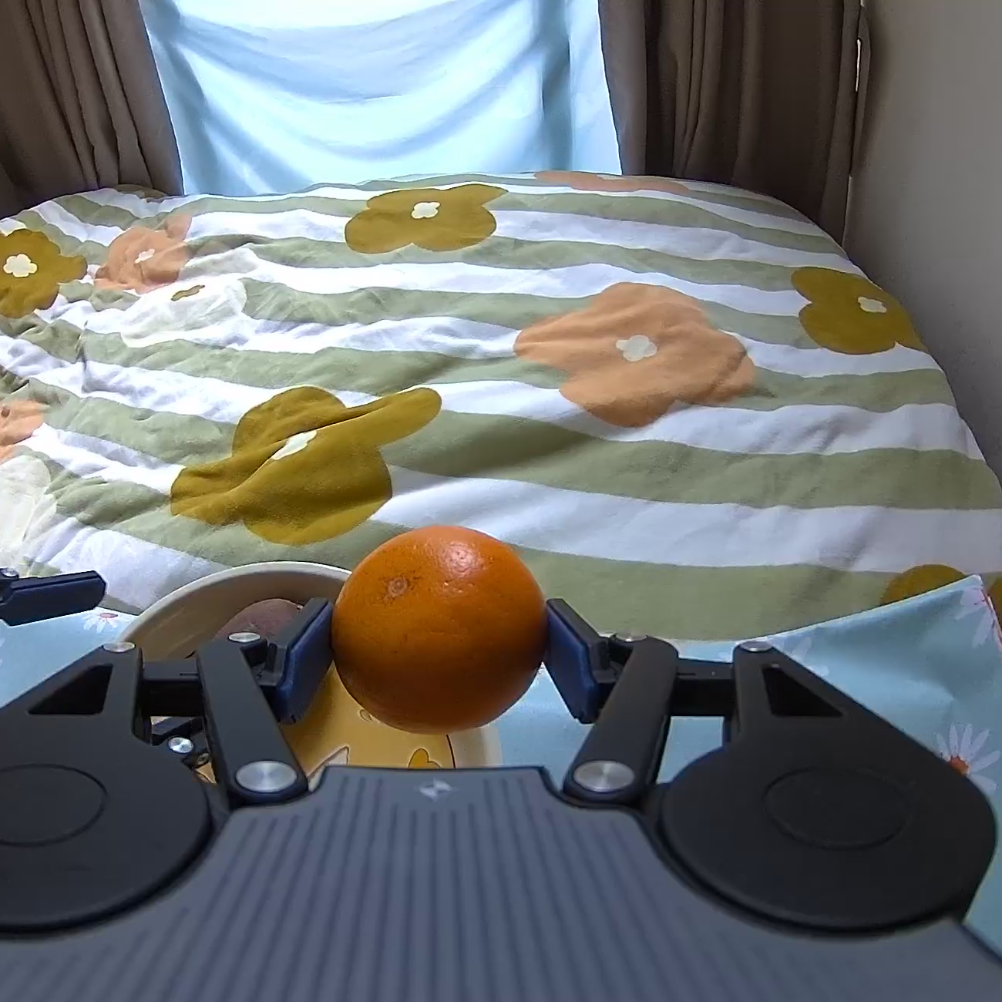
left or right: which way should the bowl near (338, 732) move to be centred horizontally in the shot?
right
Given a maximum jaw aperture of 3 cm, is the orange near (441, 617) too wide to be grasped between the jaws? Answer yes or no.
yes
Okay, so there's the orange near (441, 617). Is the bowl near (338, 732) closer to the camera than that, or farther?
farther
